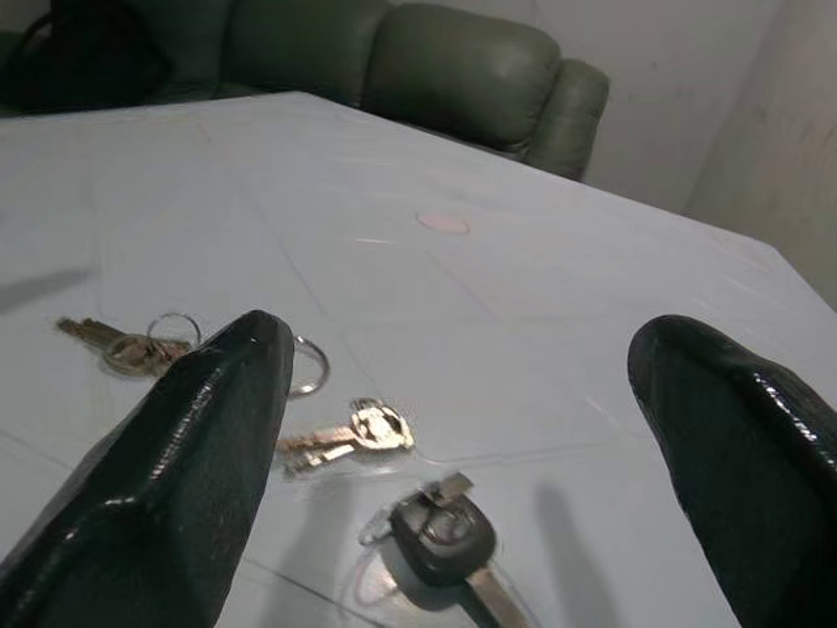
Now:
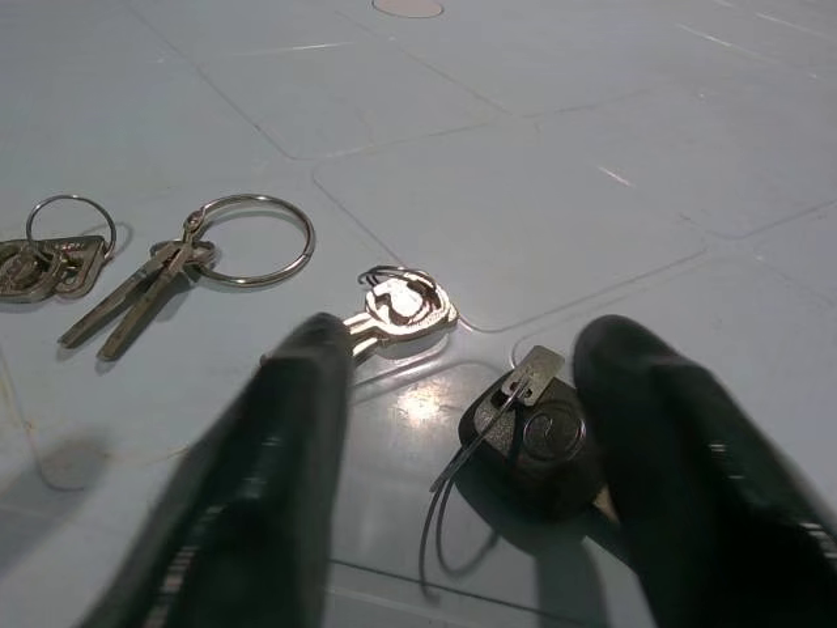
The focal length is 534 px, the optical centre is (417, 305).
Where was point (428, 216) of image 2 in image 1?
[413, 375]
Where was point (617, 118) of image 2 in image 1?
[577, 333]
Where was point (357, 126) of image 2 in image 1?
[381, 303]
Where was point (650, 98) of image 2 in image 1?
[608, 323]
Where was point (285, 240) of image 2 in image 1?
[309, 370]
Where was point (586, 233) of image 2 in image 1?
[524, 410]
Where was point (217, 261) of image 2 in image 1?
hidden
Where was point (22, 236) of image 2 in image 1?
[143, 333]
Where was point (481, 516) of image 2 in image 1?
[390, 572]
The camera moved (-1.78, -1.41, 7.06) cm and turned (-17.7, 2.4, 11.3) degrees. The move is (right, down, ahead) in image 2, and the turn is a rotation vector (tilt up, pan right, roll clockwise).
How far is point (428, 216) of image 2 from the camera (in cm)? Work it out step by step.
In image 1: (413, 375)
Lens distortion: small
Without the rotation = (413, 375) rotated by (17.7, -2.4, -11.3) degrees = (388, 211)
Shift in x = 388 - 428 = -40 px
Pixels from centre = 388 - 417 = -29 px
Depth = (focal length * move right - pixels from centre * move ahead) / shift = (534 * (-1.78) - (-29) * 7.06) / (-40) = (-950.52 - (-204.74)) / (-40) = -745.78 / (-40) = 18.6 cm
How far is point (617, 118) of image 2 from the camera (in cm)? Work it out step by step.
In image 1: (577, 333)
Lens distortion: small
Without the rotation = (577, 333) rotated by (17.7, -2.4, -11.3) degrees = (545, 135)
Shift in x = 545 - 617 = -72 px
Pixels from centre = 545 - 417 = 128 px
Depth = (focal length * move right - pixels from centre * move ahead) / shift = (534 * (-1.78) - 128 * 7.06) / (-72) = (-950.52 - 903.68) / (-72) = -1854.2 / (-72) = 25.8 cm
